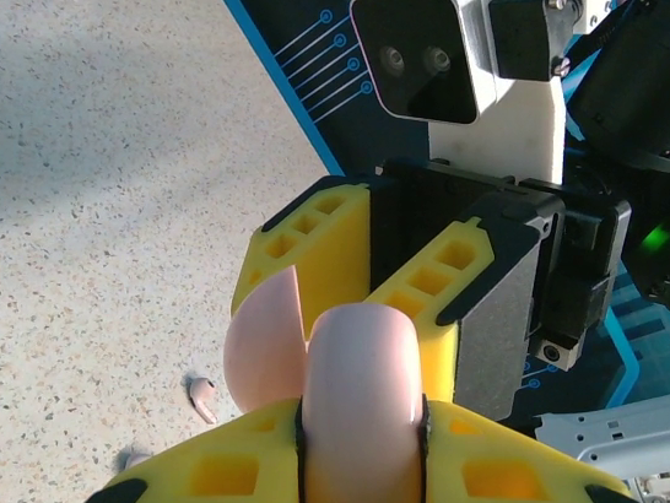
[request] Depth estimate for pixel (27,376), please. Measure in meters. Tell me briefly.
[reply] The camera is separated from pixel (27,376) by 0.254 metres.
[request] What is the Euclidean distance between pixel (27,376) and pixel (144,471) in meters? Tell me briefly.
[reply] The distance of pixel (27,376) from pixel (144,471) is about 0.230 metres.
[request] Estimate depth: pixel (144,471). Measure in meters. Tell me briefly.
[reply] Relative to the camera, pixel (144,471) sits at a depth of 0.070 metres.
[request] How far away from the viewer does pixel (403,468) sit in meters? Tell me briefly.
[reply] The estimated depth of pixel (403,468) from the camera is 0.072 metres.
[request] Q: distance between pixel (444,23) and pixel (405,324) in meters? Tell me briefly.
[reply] Straight-line distance, pixel (444,23) to pixel (405,324): 0.090 metres.
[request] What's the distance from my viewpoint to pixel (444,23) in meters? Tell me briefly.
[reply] Looking through the camera, pixel (444,23) is about 0.130 metres away.
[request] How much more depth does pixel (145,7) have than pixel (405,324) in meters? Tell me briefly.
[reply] In this image, pixel (145,7) is behind pixel (405,324) by roughly 0.396 metres.
